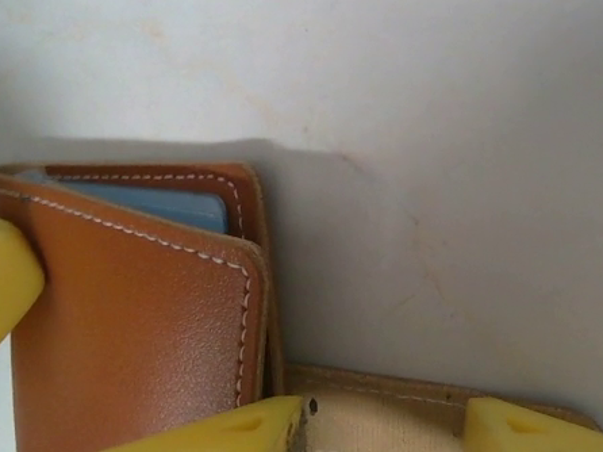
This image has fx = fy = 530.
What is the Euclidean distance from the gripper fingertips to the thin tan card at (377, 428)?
0.3 in
